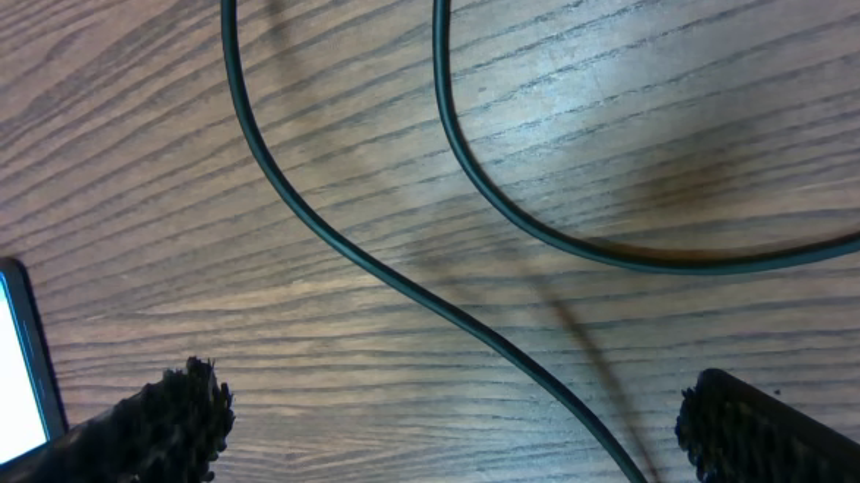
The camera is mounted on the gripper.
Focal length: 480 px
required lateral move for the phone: Left
